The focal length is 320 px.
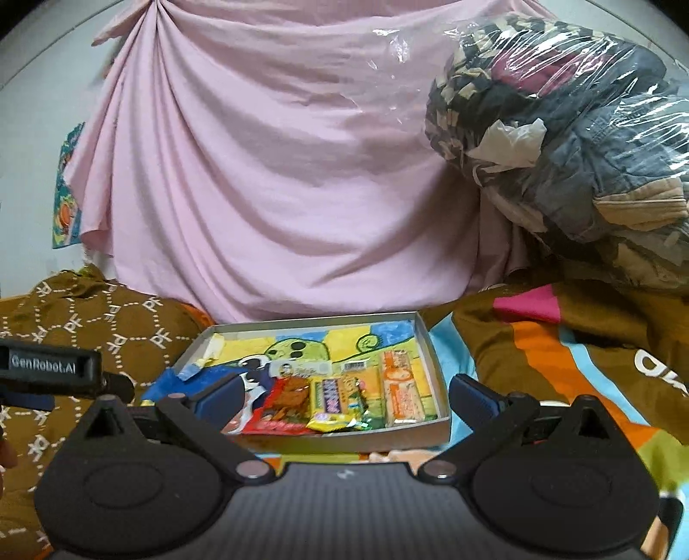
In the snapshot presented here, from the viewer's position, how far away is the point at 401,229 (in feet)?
1.82

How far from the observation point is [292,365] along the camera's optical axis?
1.336 ft

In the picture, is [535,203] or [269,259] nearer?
[535,203]

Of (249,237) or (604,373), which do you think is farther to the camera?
(249,237)

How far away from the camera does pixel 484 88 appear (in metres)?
0.30

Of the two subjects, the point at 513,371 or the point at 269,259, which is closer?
the point at 513,371

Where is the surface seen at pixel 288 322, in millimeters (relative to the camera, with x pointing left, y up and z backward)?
(95, -37, -510)

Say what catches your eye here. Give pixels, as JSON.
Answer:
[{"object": "box", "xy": [426, 346]}]

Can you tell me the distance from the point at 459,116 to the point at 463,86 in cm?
4.3

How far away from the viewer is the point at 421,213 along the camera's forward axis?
55.6 cm

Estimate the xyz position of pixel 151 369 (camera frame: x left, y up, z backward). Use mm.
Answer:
(267, -96, -369)

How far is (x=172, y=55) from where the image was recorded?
0.51 m

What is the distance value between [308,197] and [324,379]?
1.169ft

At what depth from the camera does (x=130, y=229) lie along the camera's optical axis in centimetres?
53.9

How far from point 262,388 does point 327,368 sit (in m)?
0.09

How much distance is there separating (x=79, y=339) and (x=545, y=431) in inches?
21.05

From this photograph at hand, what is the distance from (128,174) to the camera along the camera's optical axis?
1.743 feet

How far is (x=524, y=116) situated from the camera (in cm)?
29.2
